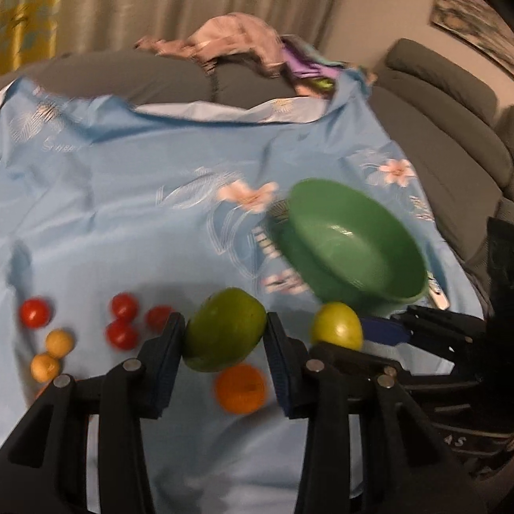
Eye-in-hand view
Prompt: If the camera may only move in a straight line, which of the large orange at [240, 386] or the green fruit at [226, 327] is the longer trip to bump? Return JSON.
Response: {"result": "the large orange"}

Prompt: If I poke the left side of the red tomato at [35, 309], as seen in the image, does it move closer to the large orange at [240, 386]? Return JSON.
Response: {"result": "yes"}

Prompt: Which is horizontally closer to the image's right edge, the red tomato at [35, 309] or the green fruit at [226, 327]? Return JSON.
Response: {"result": "the green fruit"}

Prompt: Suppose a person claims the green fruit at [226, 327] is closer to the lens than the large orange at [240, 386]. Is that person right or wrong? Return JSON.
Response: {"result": "right"}

